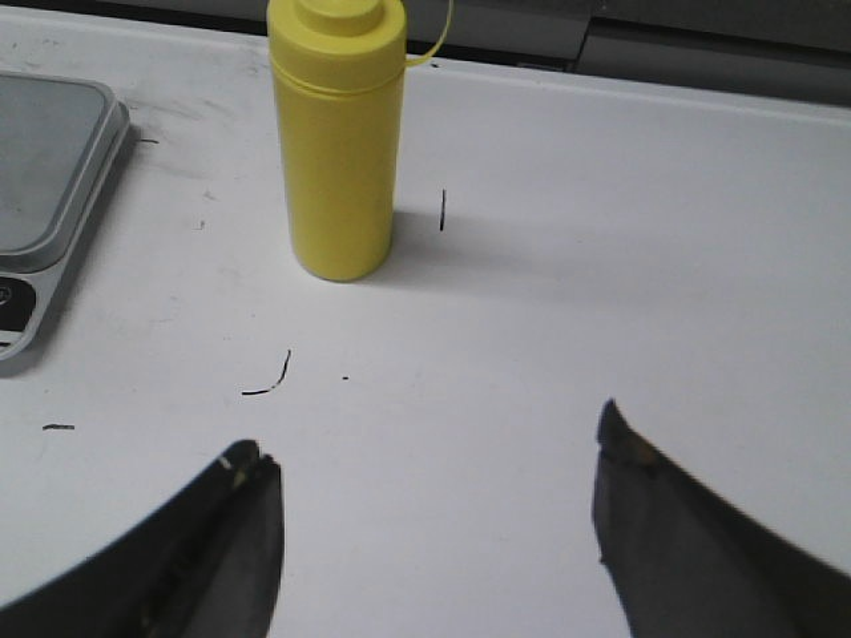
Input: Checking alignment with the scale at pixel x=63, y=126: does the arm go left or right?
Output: left
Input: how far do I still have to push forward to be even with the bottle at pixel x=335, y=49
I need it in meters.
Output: 0.194 m
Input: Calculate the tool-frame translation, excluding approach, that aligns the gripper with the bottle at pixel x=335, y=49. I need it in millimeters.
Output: left by 40 mm, up by 74 mm
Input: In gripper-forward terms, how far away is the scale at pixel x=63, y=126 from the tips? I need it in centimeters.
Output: 31.7 cm
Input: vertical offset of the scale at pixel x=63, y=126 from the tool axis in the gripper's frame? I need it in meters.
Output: up by 0.030 m
